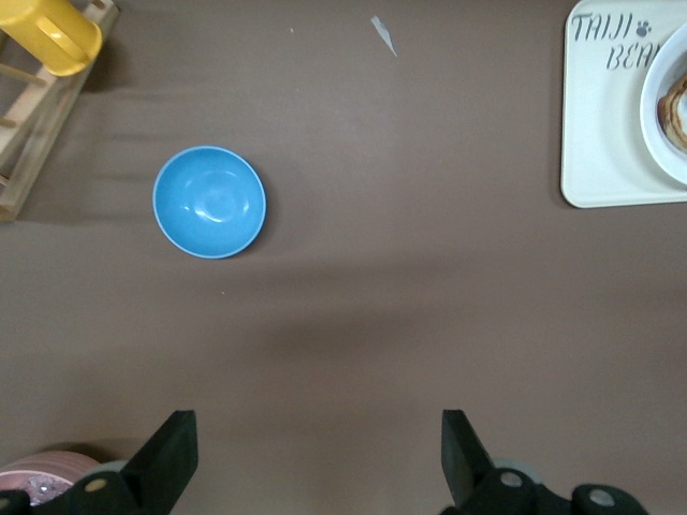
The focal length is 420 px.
What's the z-distance of the blue bowl from the camera? Reply in plain English. Answer: The camera is 531 mm from the blue bowl.
need width of the blue bowl
Reply in plain English. Answer: About 133 mm across.
